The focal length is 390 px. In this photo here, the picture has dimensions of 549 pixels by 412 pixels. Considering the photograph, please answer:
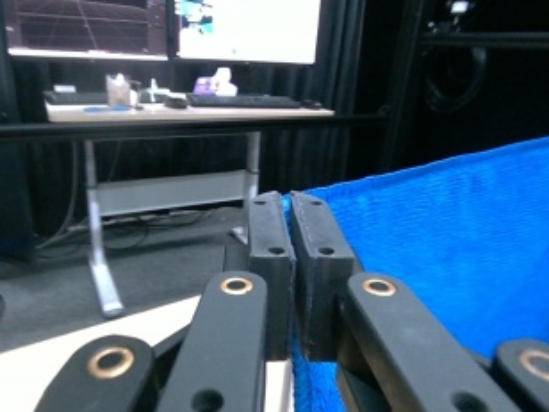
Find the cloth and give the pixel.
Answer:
[492,257]

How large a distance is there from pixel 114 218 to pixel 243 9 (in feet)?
4.058

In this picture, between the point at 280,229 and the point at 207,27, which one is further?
the point at 207,27

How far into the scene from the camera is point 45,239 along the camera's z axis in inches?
69.20

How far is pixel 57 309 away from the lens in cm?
138.3

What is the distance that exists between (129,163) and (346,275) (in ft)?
6.337

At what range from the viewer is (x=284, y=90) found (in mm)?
2247

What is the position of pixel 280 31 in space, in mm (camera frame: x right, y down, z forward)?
(25, -774, 1711)

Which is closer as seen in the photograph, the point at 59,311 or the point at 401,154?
the point at 59,311

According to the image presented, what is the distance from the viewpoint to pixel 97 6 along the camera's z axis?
4.263ft

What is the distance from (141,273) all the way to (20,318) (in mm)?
479

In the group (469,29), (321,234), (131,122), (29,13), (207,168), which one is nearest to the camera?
(321,234)

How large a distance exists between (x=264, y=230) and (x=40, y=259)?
190.5cm

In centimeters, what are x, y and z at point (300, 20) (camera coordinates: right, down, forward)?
(11.3, -83.2, 173.8)

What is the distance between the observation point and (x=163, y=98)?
52.92 inches

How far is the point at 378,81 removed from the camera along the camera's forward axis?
1523 millimetres

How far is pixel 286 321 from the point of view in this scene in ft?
0.270

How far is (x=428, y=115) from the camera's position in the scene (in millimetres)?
1554
